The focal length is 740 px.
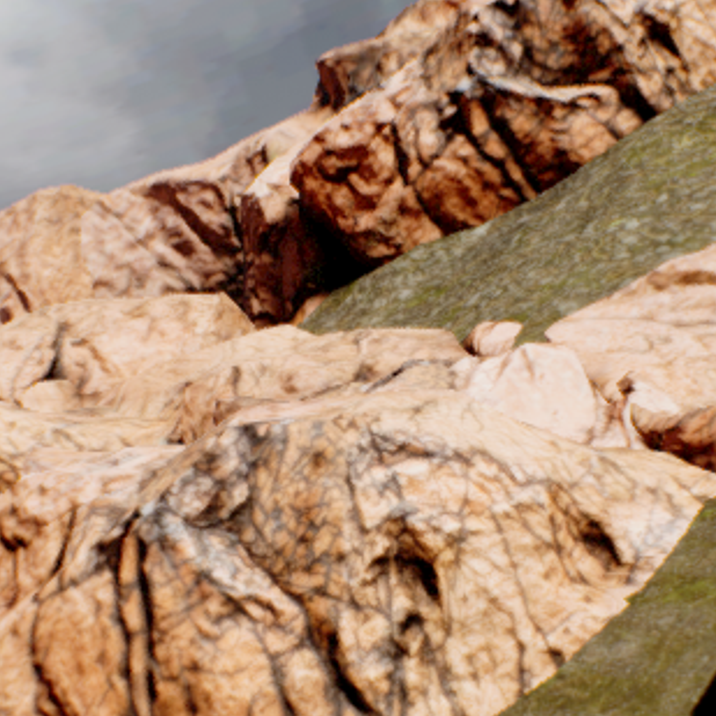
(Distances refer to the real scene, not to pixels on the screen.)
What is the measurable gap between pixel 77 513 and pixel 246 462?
184 inches

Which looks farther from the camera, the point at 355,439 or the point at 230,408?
the point at 230,408

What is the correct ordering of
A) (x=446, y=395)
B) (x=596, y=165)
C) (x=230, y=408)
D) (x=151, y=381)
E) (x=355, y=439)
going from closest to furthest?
(x=355, y=439), (x=446, y=395), (x=230, y=408), (x=151, y=381), (x=596, y=165)

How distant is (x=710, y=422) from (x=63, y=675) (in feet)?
54.3

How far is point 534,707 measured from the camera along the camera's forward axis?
44.5ft

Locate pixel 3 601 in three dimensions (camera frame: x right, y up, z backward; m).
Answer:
(-8.92, -6.20, -18.67)

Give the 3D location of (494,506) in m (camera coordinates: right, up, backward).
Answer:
(2.92, -3.18, -15.36)

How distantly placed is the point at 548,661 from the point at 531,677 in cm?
46

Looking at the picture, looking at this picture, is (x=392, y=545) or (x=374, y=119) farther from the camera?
(x=374, y=119)

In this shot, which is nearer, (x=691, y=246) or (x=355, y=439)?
(x=355, y=439)

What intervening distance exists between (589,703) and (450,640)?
9.36 ft

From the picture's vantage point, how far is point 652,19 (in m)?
51.3

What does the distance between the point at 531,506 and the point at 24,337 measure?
43081 millimetres

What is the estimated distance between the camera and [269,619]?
14205mm

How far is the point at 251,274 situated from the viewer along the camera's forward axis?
68863 mm

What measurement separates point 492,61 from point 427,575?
46.3 m

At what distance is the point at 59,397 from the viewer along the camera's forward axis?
48787mm

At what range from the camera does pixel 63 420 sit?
118 ft

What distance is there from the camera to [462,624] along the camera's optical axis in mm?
14389

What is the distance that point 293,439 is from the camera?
653 inches

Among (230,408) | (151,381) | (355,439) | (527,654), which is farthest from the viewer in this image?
(151,381)

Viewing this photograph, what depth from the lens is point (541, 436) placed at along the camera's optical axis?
1772cm

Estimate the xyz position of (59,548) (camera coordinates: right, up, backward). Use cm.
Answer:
(-729, -471, -1816)
